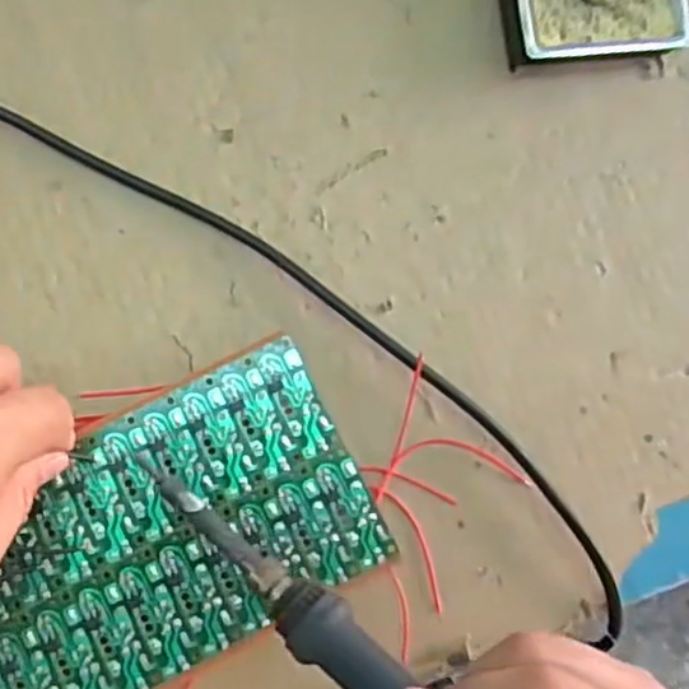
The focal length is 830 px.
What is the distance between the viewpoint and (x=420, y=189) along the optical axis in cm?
34.0

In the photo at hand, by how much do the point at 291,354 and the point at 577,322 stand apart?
0.388ft

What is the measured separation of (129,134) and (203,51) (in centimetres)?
4.5

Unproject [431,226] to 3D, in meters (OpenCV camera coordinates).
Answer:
(0.032, -0.047, 0.339)

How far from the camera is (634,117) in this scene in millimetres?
361

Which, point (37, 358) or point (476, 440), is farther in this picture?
point (476, 440)

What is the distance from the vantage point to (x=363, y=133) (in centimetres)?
33.8

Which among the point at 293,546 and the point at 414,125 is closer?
the point at 293,546

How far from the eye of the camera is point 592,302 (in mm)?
348

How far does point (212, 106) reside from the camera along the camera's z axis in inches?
12.72

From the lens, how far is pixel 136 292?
1.012 ft

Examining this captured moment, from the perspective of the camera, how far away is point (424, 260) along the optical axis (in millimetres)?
336

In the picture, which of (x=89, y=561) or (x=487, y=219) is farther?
(x=487, y=219)

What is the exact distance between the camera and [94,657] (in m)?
0.278

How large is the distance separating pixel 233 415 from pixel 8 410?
0.105m

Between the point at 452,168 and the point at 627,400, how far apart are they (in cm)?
11.5

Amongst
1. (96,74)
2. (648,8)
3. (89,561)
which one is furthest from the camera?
(648,8)

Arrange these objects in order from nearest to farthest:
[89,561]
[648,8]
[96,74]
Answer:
[89,561] < [96,74] < [648,8]

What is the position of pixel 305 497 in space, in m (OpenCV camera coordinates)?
(-0.016, 0.056, 0.301)

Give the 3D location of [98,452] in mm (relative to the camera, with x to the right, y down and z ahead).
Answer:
(-90, 39, 287)

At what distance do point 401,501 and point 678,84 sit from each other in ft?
0.695

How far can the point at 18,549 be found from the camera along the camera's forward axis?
276 millimetres

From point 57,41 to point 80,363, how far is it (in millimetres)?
127
